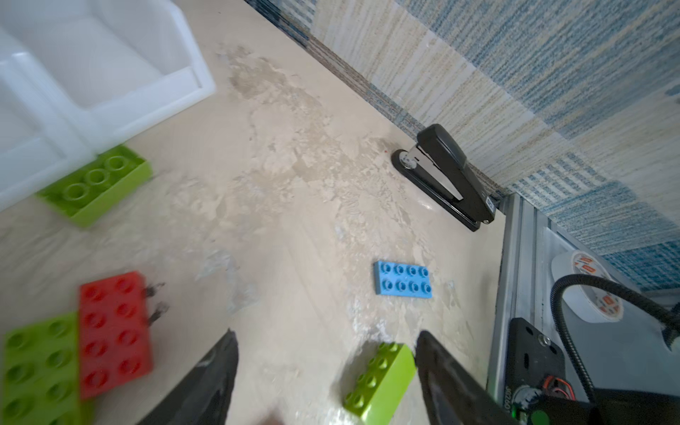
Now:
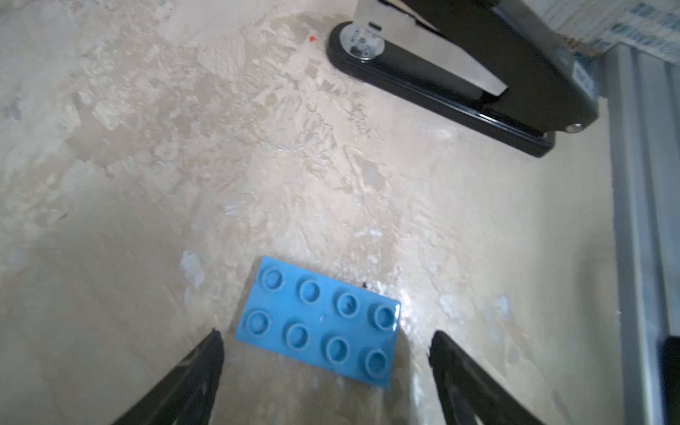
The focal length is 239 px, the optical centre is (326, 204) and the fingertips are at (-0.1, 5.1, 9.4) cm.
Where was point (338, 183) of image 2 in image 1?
[392, 216]
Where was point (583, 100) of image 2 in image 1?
[489, 211]
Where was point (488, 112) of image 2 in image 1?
[454, 206]
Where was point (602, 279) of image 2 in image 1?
[490, 288]
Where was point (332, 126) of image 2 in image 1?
[391, 192]
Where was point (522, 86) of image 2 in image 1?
[468, 199]
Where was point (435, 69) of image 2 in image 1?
[436, 182]
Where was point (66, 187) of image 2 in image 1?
[293, 185]
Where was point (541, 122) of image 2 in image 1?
[474, 216]
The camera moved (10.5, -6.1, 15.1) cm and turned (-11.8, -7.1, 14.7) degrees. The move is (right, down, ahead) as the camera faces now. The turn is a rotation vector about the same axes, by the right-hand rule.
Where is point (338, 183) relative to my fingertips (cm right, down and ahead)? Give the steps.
In image 1: (392, 216)
Lens distortion: small
With the camera's turn undone = (392, 216) rotated by (11.8, 7.1, -14.7) degrees = (421, 144)
Shift in x = 421 - 338 = 83 px
Pixels from centre = 421 - 326 = 95 px
Depth = (focal length × move right - pixels from centre × move ahead) / shift = (239 × 10.5 - 95 × 15.1) / 83 = (2509.5 - 1434.5) / 83 = 1075 / 83 = 13.0 cm
Right of the camera = (x - centre x) × depth / focal length = (338 - 326) × 13.0 / 239 = 0.7 cm
Down from the camera = (y - centre y) × depth / focal length = (183 - 204) × 13.0 / 239 = -1.1 cm
Offset = (right, down, depth) - fingertips = (0.7, -1.1, 13.0) - (-0.1, 5.1, 9.4) = (0.8, -6.2, 3.6) cm
Would closing now pinch that exact spot? no
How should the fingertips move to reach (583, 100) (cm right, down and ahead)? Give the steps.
In image 1: (489, 211)
Lens distortion: small
With the camera's turn undone = (489, 211) rotated by (11.8, 7.1, -14.7) degrees = (533, 108)
Shift in x = 533 - 583 = -50 px
Pixels from centre = 533 - 326 = 207 px
Depth = (focal length × move right - pixels from centre × move ahead) / shift = (239 × 10.5 - 207 × 15.1) / (-50) = (2509.5 - 3125.7) / (-50) = -616.2 / (-50) = 12.3 cm
Right of the camera ≈ 13.4 cm
Down from the camera ≈ -5.1 cm
Offset = (right, down, depth) - fingertips = (13.4, -5.1, 12.3) - (-0.1, 5.1, 9.4) = (13.5, -10.2, 2.9) cm
Would closing now pinch that exact spot? no
